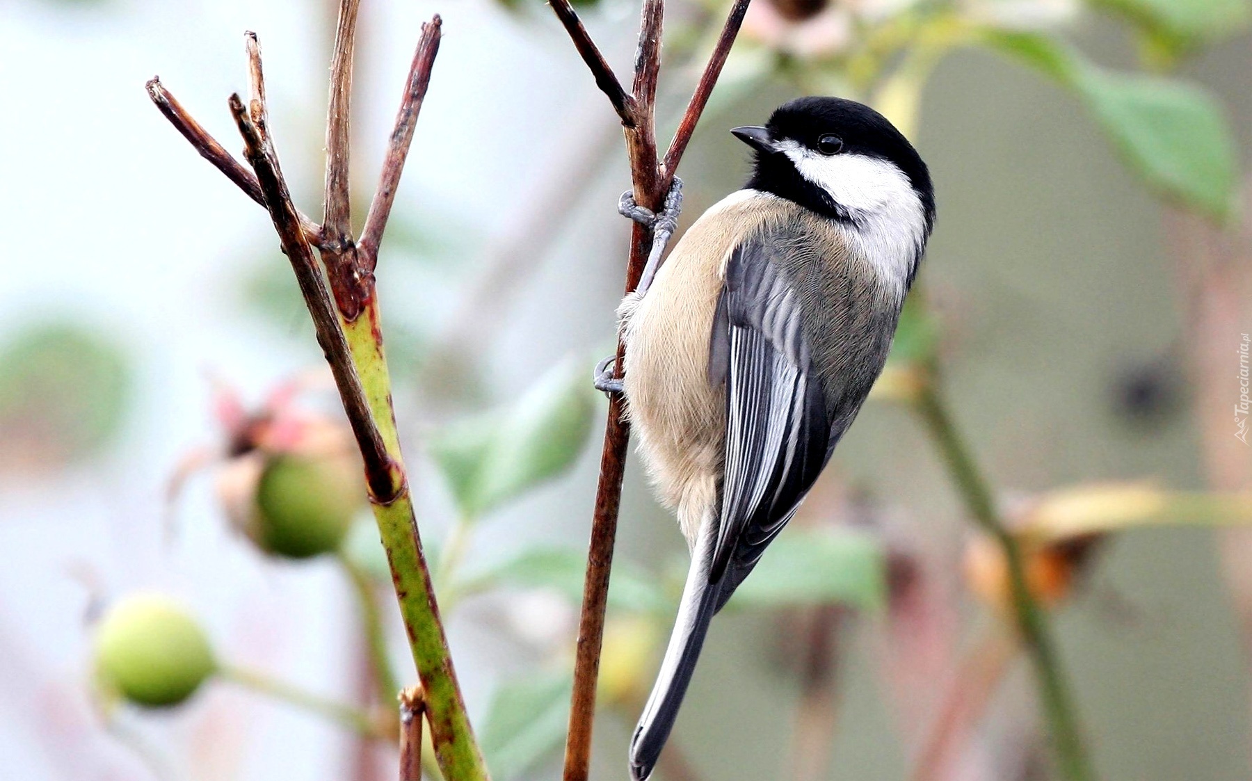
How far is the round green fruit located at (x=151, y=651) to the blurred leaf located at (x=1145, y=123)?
20.5 cm

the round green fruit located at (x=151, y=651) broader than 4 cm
no

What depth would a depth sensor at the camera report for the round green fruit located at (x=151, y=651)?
31.0 cm

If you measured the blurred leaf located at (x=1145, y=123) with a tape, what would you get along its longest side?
5.4 cm

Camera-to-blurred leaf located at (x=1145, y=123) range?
34.6 cm

